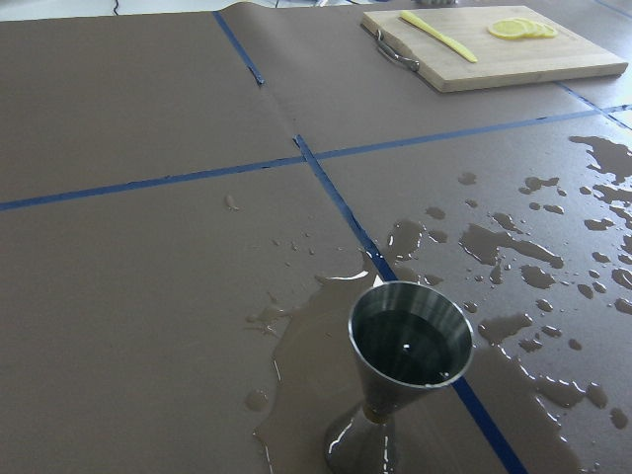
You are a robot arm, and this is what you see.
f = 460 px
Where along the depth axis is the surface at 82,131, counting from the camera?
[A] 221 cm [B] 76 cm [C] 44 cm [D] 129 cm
[C]
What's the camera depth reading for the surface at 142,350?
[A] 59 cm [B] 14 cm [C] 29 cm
[C]
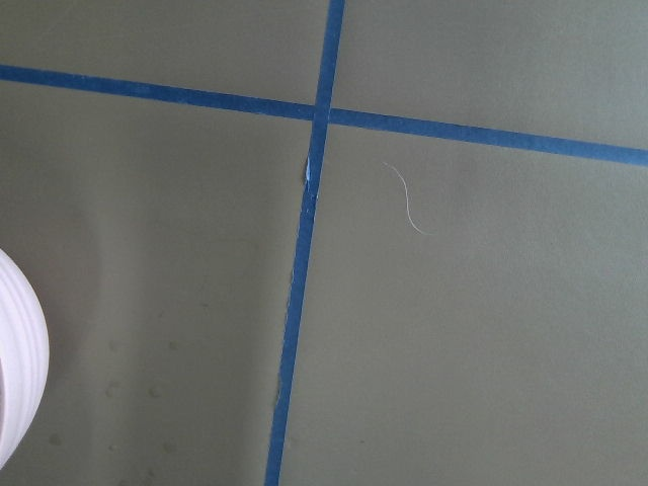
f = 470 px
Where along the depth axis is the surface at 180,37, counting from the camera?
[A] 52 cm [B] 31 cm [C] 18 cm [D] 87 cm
[B]
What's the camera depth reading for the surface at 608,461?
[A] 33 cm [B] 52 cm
[A]
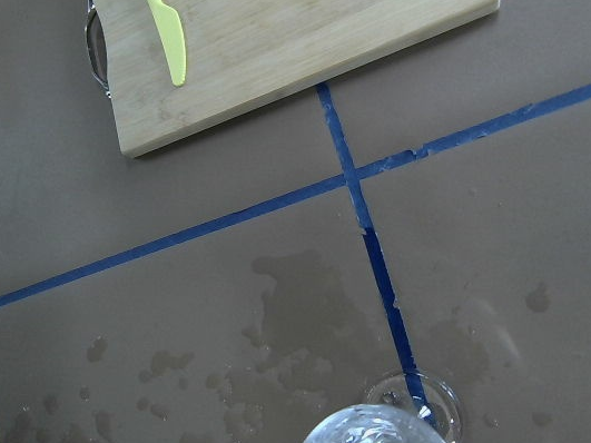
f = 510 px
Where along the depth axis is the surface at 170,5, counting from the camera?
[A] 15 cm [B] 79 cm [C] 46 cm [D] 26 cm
[C]
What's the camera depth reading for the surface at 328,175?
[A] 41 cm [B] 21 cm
[A]
